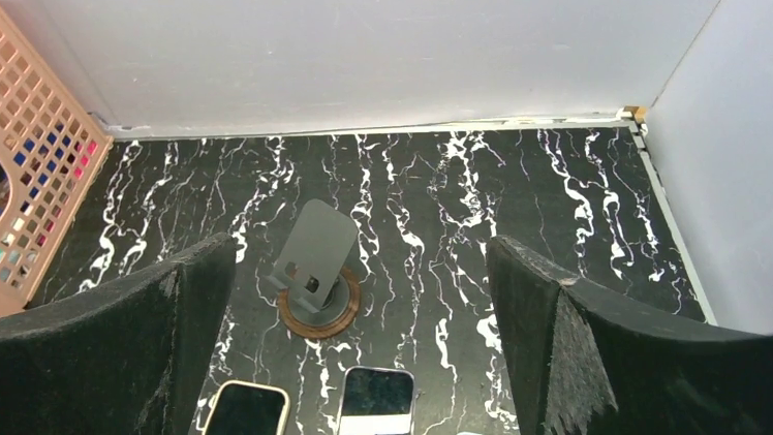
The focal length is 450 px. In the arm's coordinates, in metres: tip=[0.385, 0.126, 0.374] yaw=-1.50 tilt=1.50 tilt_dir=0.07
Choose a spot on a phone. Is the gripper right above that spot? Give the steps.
Phone: at (376, 406)
Where the gripper would land: (396, 423)
Offset right in the picture: about -0.019 m
Offset up in the picture: about 0.013 m
Picture right, in the arm's axes = (cos(yaw), sin(yaw)) = (cos(-1.50), sin(-1.50)) = (0.071, -0.997)
Picture up, in the arm's axes = (-sin(yaw), cos(yaw)) = (0.997, 0.071)
Move = offset right * picture right + offset up * picture up = -0.019 * (0.071, -0.997) + 0.013 * (0.997, 0.071) = (0.012, 0.020) m
Target = tip + move = (0.385, 0.126) + (0.012, 0.020) = (0.397, 0.146) m
Length of the move = sqrt(0.012^2 + 0.020^2) = 0.023 m
Lined up (within 0.02 m)? 0.023 >= 0.02, so no
